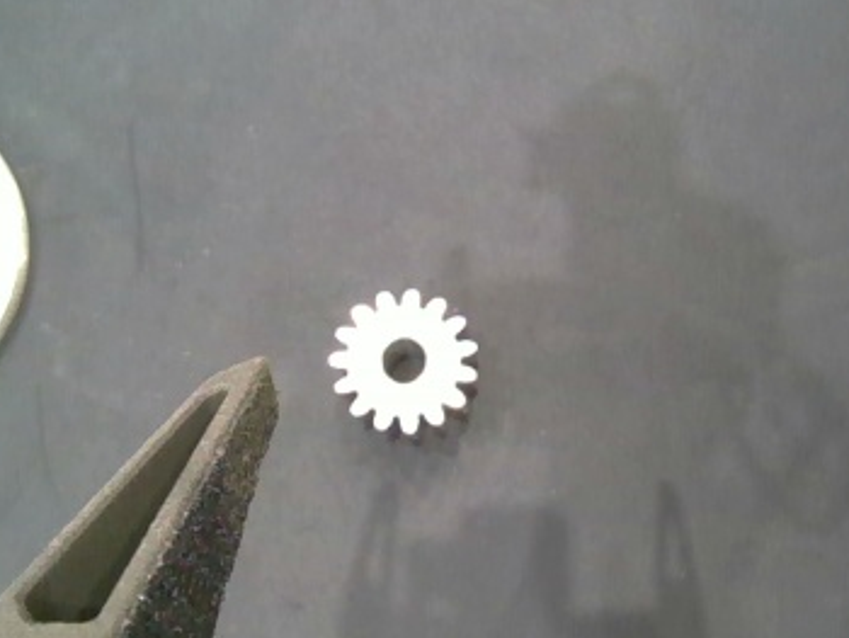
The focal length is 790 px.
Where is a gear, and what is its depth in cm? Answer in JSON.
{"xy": [403, 357], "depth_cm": 29.0}
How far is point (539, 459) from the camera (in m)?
0.298
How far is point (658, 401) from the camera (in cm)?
30.2
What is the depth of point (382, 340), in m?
0.270
